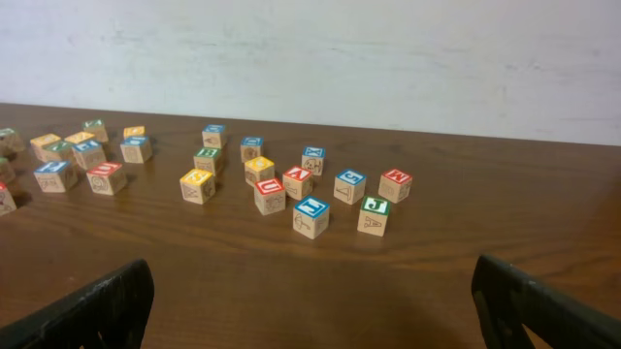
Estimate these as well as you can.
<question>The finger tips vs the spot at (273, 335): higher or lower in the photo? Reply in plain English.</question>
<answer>The finger tips are higher in the photo.</answer>
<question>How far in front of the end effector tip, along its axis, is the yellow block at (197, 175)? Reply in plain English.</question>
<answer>The yellow block at (197, 175) lies ahead of the gripper tips, along the gripper axis, by 28.1 centimeters.</answer>
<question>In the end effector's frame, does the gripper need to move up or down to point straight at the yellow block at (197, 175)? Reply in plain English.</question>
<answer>For pointing at the yellow block at (197, 175), the required vertical shift in the gripper's own frame is down.</answer>
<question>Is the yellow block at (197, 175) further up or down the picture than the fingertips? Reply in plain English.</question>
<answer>The yellow block at (197, 175) is further up in the picture.</answer>
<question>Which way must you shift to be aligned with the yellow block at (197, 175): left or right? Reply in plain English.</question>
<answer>Aligning the TCP with the yellow block at (197, 175) requires a shift to the left.</answer>
